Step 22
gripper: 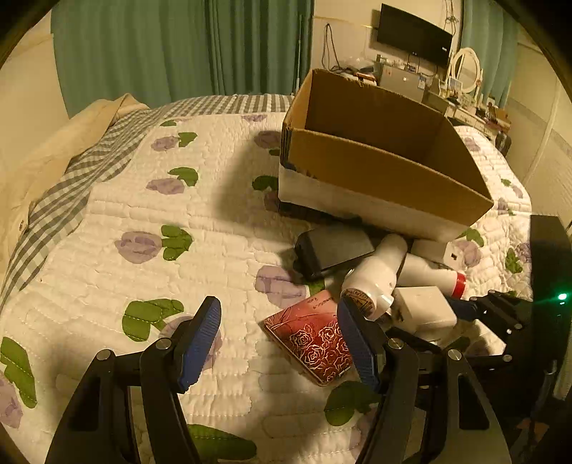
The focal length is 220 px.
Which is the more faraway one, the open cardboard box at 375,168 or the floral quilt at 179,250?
The floral quilt
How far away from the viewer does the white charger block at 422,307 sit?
14.9 cm
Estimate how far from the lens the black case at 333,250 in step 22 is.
18.5 cm
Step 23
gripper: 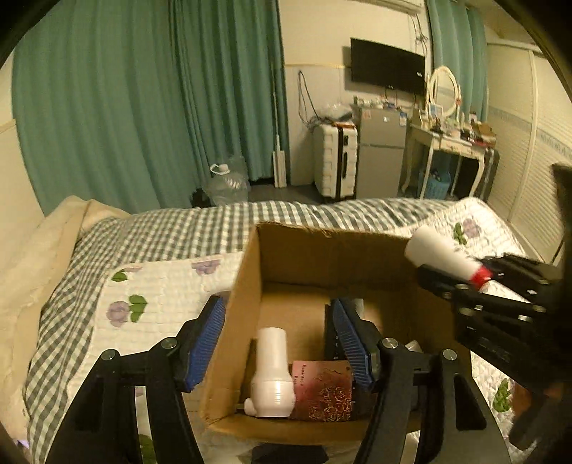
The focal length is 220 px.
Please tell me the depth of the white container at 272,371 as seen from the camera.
19.0 cm
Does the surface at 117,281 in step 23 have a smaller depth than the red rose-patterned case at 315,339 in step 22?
No
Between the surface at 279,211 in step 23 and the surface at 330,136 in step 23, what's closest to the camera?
The surface at 279,211 in step 23
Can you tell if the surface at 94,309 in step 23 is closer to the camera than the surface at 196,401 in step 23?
No
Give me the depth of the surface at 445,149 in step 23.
126.6 cm
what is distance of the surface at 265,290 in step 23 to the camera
28.7 cm
